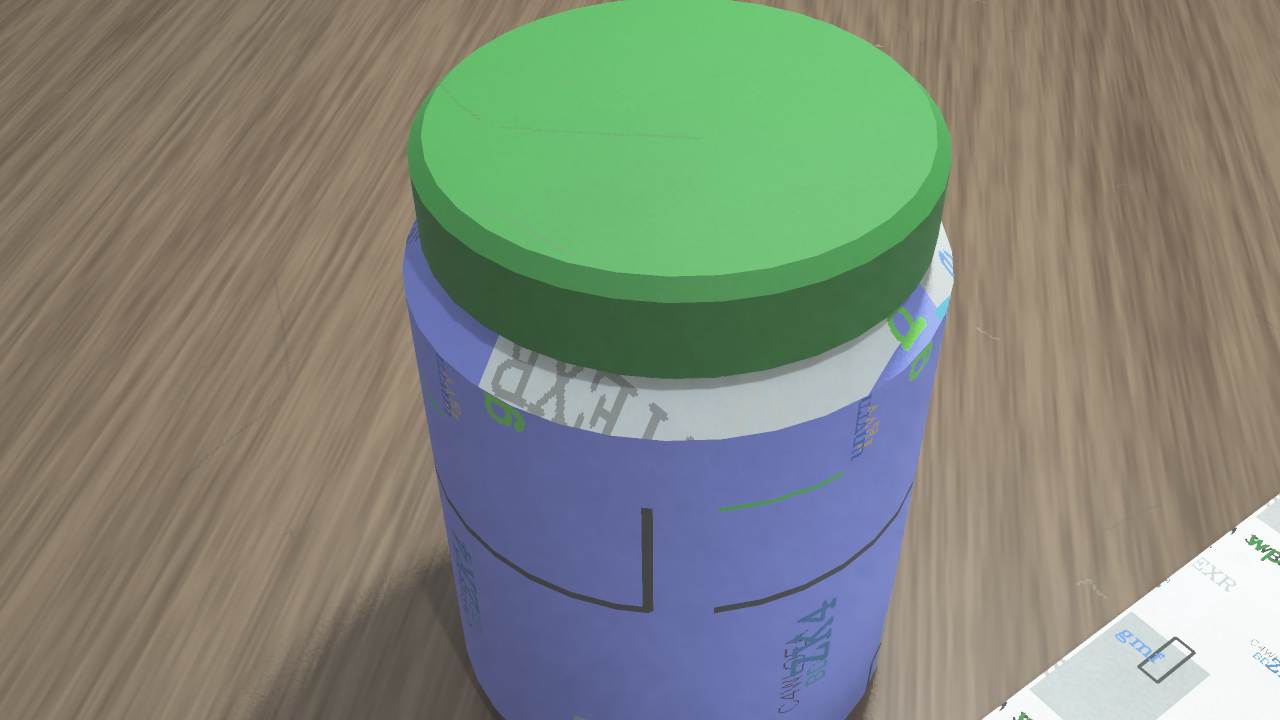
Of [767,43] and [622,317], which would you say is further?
[767,43]

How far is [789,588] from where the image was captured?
0.170 m

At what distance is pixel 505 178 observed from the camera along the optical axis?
15.0 centimetres

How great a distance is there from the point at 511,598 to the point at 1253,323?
19.4 cm

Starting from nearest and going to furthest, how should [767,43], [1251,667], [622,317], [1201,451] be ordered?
[622,317], [767,43], [1251,667], [1201,451]

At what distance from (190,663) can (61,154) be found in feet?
0.584

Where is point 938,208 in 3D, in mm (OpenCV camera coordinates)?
(35, -18, 152)

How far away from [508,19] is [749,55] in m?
0.241

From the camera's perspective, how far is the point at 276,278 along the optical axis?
303 millimetres

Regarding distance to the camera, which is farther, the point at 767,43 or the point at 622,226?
the point at 767,43

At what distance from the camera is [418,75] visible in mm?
372

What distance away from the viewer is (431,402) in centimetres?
17.0

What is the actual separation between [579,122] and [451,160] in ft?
0.056

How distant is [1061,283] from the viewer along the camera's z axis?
0.299 metres

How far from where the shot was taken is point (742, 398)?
14.7 centimetres

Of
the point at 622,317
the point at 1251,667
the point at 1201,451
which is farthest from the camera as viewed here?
the point at 1201,451

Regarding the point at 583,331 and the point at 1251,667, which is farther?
the point at 1251,667

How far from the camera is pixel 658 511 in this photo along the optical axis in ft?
0.508

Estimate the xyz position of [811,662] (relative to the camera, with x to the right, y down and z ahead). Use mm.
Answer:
(25, 44, 185)

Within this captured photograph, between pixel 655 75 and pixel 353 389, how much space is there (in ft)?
0.433

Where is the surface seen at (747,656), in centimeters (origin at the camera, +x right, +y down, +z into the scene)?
(1.5, 4.1, 17.7)

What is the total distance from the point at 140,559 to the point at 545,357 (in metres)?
0.129

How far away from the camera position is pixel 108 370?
0.919ft
